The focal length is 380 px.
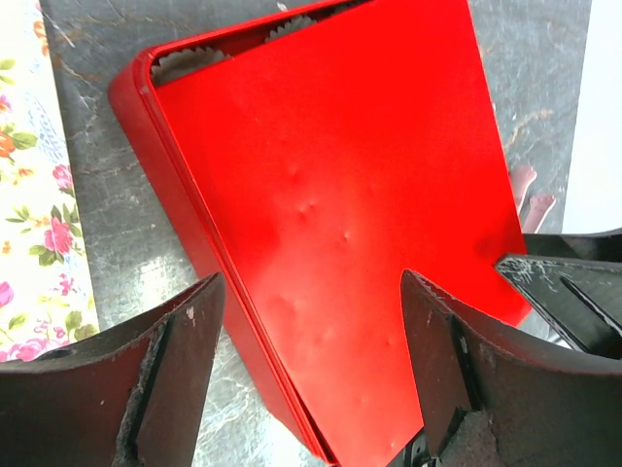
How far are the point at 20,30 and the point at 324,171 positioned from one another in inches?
5.49

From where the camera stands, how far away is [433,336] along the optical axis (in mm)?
109

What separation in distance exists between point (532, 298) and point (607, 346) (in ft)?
0.15

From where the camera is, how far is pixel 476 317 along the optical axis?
0.10 metres

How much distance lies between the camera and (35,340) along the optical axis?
179 millimetres

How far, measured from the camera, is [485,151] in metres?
0.26

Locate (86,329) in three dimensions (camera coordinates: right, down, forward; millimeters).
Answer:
(-113, 46, 184)

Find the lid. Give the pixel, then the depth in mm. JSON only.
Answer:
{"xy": [369, 175], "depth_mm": 204}

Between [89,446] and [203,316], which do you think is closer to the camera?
[89,446]

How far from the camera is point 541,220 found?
0.46 m

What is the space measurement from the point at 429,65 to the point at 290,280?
14.9 cm

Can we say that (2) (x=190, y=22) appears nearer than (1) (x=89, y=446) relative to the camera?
No

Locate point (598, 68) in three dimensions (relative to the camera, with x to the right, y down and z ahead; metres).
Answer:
(0.407, -0.240, 0.544)

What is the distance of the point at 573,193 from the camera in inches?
22.62

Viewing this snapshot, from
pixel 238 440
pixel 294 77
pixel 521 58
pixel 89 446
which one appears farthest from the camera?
pixel 521 58

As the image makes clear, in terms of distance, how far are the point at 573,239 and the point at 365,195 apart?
0.19 metres

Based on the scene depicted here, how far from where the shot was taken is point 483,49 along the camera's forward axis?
0.37 meters

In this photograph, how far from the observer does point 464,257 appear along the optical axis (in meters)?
0.26
